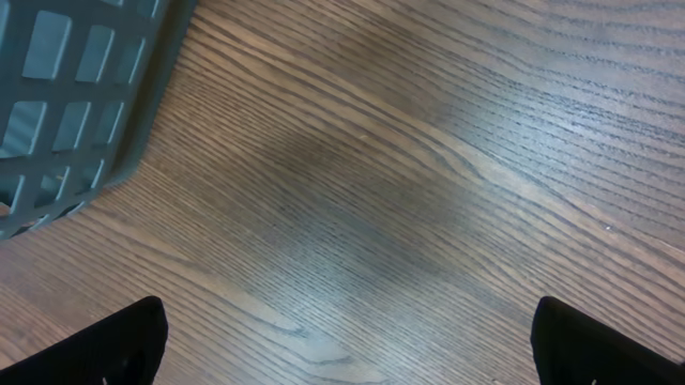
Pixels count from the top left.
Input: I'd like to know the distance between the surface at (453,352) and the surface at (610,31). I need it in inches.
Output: Approx. 8.1 in.
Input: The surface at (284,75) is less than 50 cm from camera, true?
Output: Yes.
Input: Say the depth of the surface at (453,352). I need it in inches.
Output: Approx. 8.9 in.
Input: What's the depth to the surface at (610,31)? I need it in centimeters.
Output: Approx. 17.8 cm.
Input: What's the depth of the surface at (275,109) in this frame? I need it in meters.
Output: Approx. 0.222 m.
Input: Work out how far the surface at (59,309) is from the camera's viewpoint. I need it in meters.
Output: Approx. 0.295 m.
